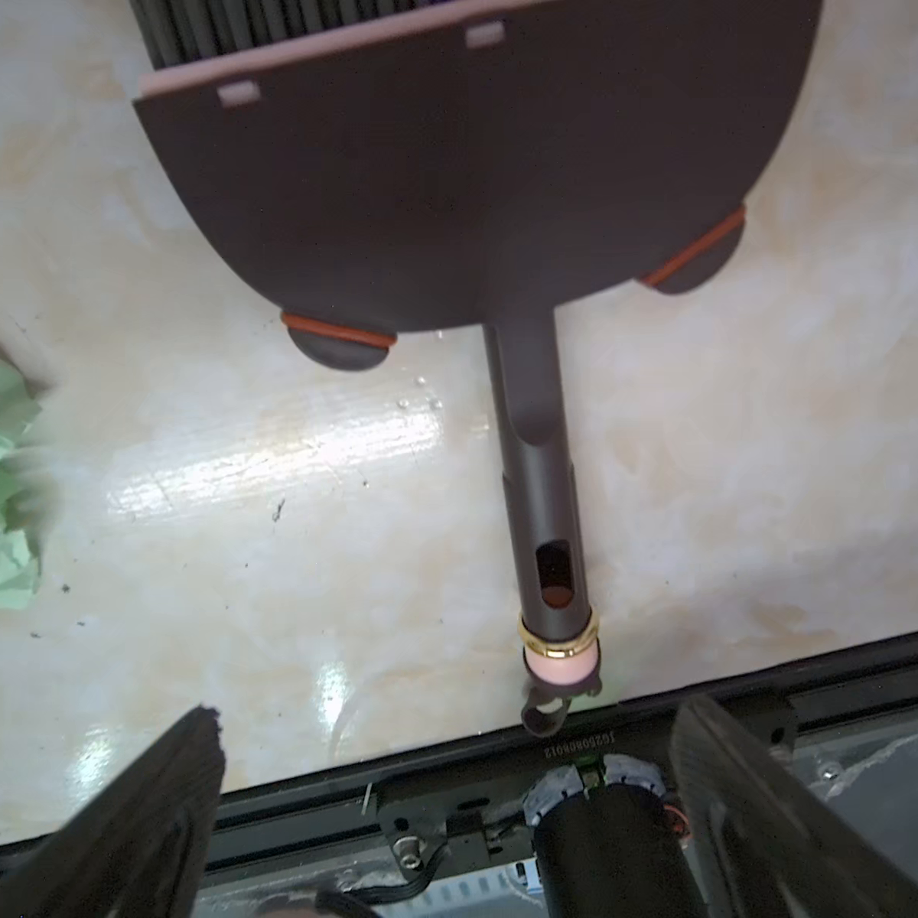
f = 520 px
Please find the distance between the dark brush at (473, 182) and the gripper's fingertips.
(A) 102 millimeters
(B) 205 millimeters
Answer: A
